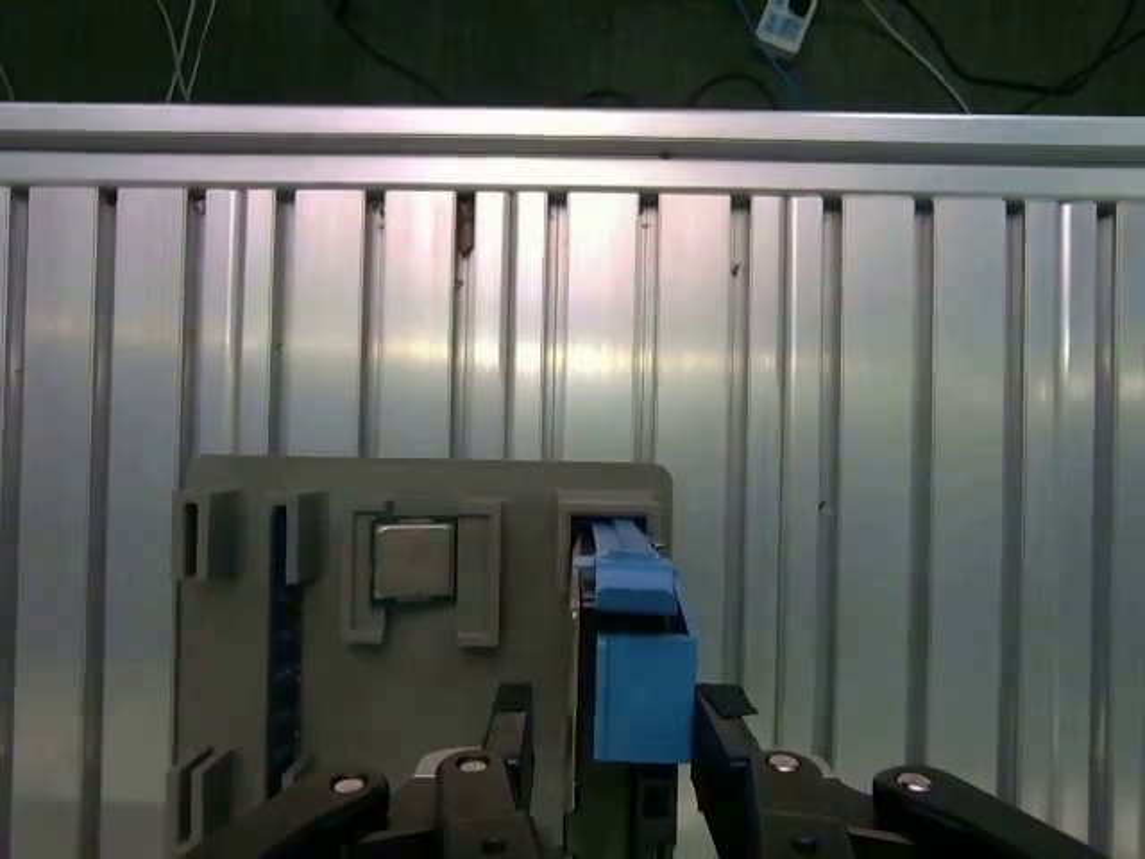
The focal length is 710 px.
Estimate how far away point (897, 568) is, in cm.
30.4
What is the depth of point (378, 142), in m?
0.31
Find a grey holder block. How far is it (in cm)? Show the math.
Location: (204, 523)
Endpoints: (205, 580), (208, 493)
Span in pixels = sqrt((208 - 205)^2 + (580 - 493)^2) = 87 px
Actual span: about 3.4 cm
Distance from the camera = focal length * actual span / span in pixels = 710 * 3.4 / 87 = 27.7 cm
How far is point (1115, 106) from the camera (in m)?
1.15
